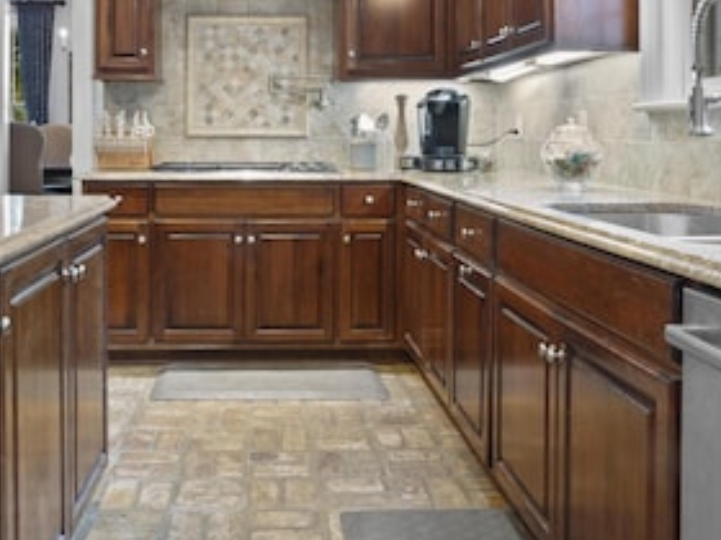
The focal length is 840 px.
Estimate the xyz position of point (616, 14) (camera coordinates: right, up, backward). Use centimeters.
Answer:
(83, 84, -276)

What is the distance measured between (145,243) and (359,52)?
1422 millimetres

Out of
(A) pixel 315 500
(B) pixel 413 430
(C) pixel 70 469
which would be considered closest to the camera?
(C) pixel 70 469

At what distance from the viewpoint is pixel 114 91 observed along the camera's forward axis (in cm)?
430

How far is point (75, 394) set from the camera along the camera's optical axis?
212cm

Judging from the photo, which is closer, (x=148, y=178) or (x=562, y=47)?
(x=562, y=47)

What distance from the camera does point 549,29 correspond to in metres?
2.75

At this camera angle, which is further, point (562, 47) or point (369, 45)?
point (369, 45)

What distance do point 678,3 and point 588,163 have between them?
597mm

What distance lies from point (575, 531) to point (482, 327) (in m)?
0.78

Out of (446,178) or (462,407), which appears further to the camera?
(446,178)

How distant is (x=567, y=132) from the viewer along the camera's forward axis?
2.68 metres

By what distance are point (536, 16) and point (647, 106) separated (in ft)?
1.58

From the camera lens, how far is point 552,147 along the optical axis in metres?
2.68

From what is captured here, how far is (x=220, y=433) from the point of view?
10.1ft

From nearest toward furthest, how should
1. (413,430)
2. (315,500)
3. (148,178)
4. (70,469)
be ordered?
(70,469)
(315,500)
(413,430)
(148,178)

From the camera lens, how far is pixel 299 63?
4.44 meters

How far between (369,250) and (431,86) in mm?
1073

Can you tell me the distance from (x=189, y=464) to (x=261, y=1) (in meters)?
2.60

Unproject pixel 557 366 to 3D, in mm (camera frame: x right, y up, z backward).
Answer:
(431, -205, -1968)

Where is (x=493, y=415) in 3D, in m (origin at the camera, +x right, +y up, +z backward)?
(0.37, -0.40, -2.54)

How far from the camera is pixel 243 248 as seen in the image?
383 cm

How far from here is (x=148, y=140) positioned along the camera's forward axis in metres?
4.10
